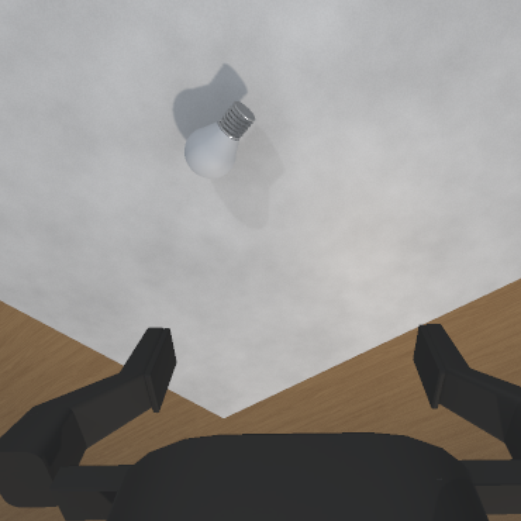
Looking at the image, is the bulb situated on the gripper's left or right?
left
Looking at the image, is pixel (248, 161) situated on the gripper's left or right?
left
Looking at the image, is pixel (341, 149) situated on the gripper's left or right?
right
